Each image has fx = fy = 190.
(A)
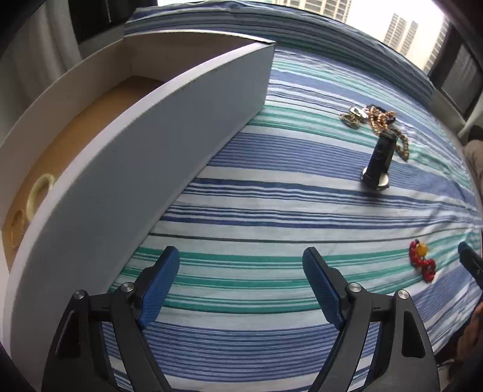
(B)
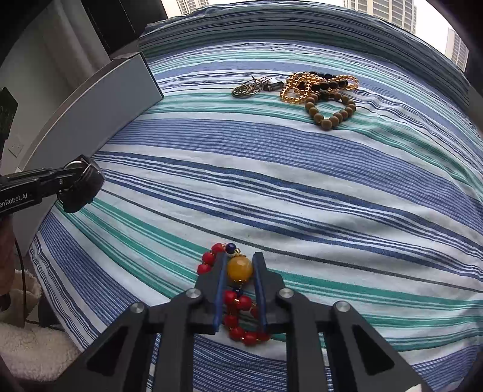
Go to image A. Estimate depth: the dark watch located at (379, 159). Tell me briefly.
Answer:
Its depth is about 153 mm.
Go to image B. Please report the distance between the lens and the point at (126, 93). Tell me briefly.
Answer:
The depth is 205 mm.
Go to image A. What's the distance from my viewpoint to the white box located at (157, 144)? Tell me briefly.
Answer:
I'd estimate 106 mm.
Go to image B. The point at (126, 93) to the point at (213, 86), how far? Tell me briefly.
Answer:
Close to 138 mm.
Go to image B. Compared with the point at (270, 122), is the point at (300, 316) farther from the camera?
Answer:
No.
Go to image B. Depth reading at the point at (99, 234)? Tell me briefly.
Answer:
160 mm.
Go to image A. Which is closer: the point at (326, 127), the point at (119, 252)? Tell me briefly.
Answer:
The closer one is the point at (119, 252).
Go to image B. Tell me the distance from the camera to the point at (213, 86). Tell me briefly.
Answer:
I'd say 239 mm.
